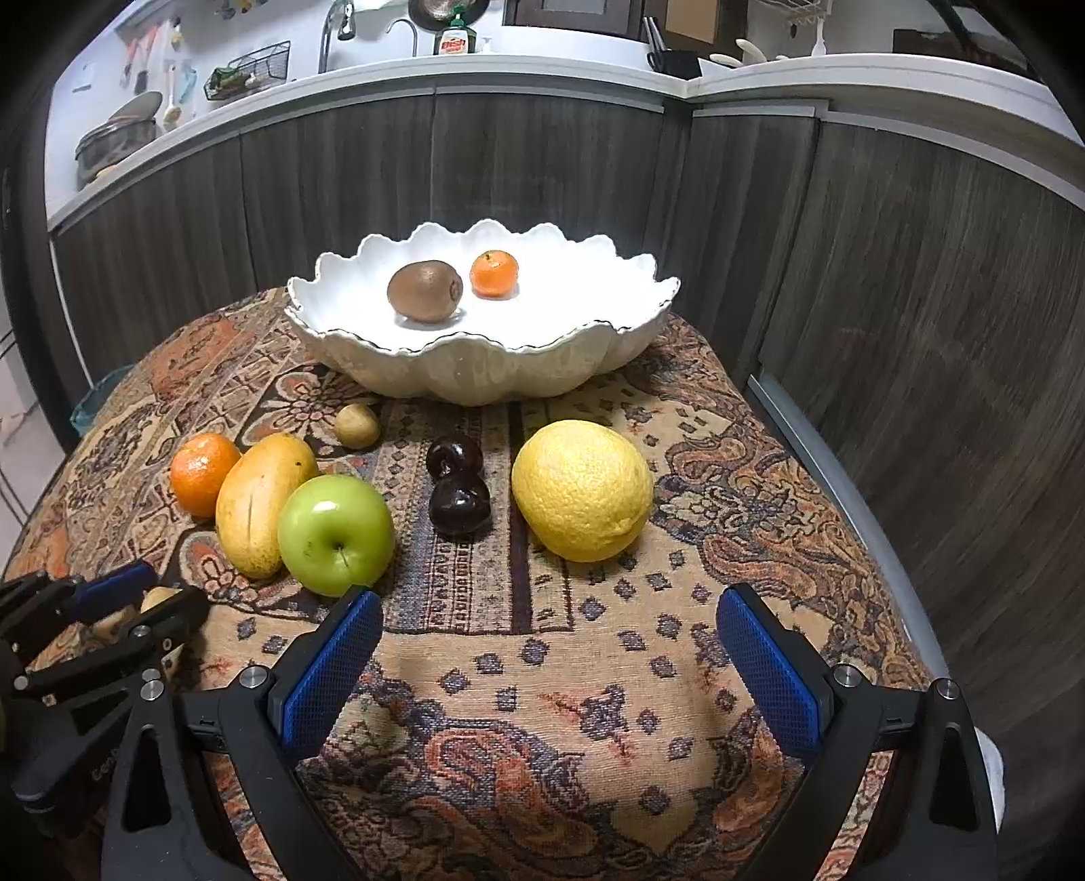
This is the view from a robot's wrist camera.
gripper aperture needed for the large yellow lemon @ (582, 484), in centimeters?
5.0 cm
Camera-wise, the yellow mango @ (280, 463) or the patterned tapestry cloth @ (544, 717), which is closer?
the patterned tapestry cloth
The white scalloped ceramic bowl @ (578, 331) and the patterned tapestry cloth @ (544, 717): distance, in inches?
6.4 in
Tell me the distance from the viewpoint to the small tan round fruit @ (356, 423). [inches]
8.2 in
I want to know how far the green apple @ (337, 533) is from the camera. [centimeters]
13.4 cm
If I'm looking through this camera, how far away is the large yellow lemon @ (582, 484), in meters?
0.147 m
